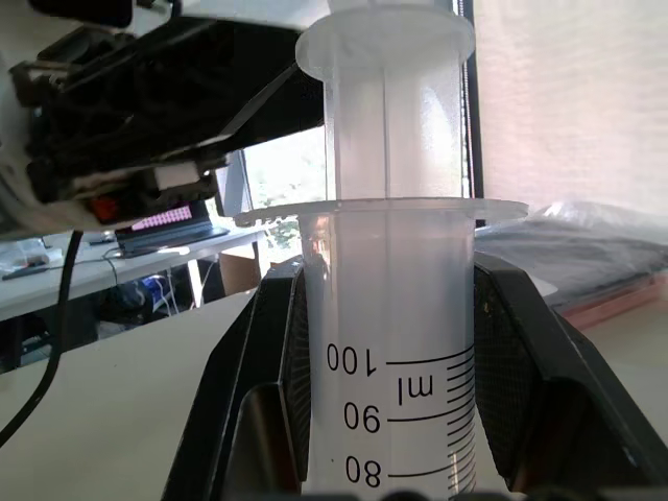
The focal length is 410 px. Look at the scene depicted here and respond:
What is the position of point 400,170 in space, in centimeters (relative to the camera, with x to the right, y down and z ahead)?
(1.4, -1.6, 8.2)

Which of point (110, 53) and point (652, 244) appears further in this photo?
point (652, 244)

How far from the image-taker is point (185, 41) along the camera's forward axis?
8.8cm

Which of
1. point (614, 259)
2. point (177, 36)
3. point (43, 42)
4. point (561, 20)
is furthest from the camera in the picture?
point (561, 20)

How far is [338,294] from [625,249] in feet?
1.56

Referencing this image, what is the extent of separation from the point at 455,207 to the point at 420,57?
0.03m

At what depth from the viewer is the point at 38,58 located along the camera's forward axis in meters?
0.13

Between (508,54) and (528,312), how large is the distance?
96.5 centimetres

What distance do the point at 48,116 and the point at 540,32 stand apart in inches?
36.57

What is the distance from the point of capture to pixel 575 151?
813mm

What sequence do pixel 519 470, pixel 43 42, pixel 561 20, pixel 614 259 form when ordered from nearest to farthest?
pixel 519 470, pixel 43 42, pixel 614 259, pixel 561 20

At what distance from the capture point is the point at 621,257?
424mm

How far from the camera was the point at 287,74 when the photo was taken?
0.290 feet

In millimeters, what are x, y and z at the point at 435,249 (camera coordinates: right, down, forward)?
(20, 0, 76)

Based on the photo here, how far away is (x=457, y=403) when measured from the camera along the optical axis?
8.1 centimetres

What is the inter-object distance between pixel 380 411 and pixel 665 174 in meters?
0.86

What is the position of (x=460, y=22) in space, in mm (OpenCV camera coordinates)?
(26, -46, 81)

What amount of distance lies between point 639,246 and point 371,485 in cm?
49.0

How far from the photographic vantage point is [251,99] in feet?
0.29

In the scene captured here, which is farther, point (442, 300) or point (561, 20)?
point (561, 20)

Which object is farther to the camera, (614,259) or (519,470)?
(614,259)

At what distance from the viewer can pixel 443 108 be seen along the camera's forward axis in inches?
3.32

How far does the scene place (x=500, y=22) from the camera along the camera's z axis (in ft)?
2.80
